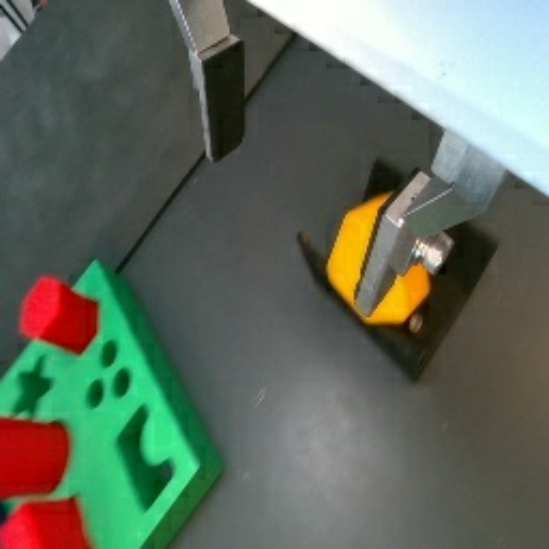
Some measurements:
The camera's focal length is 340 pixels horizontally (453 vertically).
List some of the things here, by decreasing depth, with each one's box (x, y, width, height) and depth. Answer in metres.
green shape sorter board: [0, 262, 221, 287]; 0.329 m
red block: [19, 277, 80, 77]; 0.316 m
silver metal bolt: [407, 313, 18, 22]; 0.292 m
red block: [0, 418, 71, 82]; 0.292 m
black plate: [298, 161, 200, 219]; 0.278 m
yellow hexagonal block: [328, 193, 103, 131]; 0.231 m

